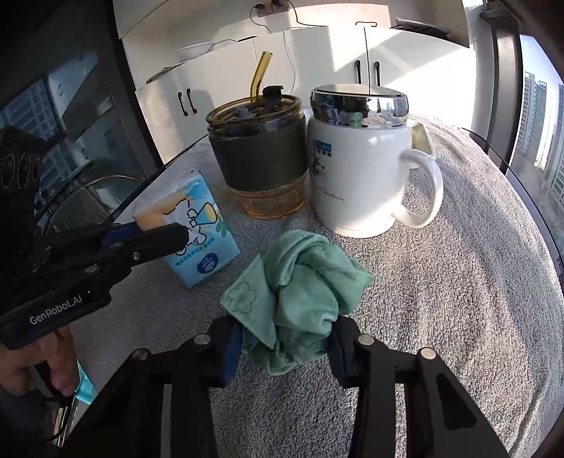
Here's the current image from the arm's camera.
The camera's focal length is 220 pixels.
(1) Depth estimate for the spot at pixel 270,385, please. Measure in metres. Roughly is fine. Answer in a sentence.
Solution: The spot at pixel 270,385 sits 0.12 metres from the camera.
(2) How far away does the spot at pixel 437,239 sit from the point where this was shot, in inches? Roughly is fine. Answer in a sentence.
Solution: The camera is separated from the spot at pixel 437,239 by 7 inches.
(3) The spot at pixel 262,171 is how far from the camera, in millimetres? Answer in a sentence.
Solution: From where the picture was taken, the spot at pixel 262,171 is about 169 millimetres away.
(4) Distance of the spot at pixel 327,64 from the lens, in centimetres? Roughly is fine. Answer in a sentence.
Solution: The spot at pixel 327,64 appears at a camera distance of 51 centimetres.
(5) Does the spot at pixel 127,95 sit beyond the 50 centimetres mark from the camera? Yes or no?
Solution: Yes.
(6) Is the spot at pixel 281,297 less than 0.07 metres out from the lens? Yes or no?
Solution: No.
